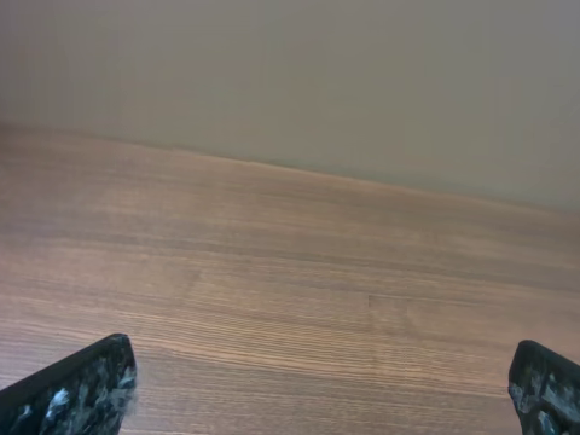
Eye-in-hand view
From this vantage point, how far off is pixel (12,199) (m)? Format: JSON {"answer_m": 0.456}
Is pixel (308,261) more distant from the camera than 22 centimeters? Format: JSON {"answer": true}
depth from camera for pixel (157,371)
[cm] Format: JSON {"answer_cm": 28.7}
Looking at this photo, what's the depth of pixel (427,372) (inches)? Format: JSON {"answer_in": 12.1}
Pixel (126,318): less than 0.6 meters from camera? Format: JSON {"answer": true}
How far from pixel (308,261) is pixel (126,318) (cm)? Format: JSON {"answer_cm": 18.2}
